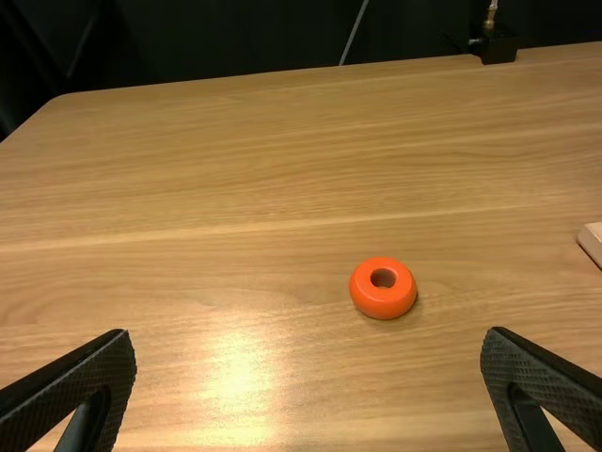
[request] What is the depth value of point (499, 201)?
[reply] 311 mm
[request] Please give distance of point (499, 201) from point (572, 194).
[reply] 62 mm
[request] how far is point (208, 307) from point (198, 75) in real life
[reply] 505 mm
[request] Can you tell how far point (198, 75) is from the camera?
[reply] 635 mm
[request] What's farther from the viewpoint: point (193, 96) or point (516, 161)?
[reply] point (193, 96)
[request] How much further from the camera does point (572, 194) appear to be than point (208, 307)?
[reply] 51 mm
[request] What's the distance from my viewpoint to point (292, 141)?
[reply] 414 mm
